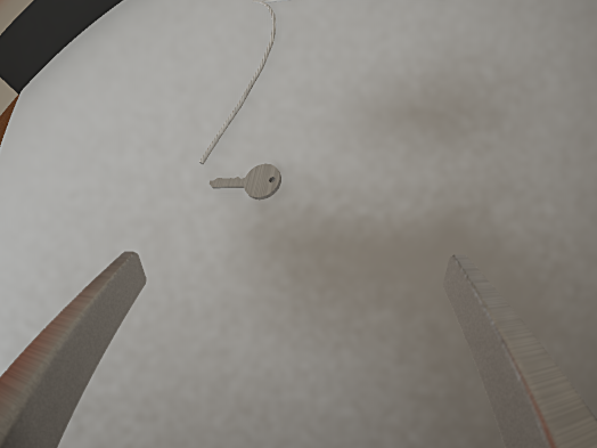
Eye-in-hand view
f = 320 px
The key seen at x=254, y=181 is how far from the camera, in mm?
190 mm
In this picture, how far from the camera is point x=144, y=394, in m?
0.159 m
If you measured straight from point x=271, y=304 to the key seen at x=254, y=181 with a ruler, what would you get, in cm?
7.4 cm
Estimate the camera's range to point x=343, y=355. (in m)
0.141 m
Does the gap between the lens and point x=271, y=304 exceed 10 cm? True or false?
true
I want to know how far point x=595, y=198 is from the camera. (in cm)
12.7 cm
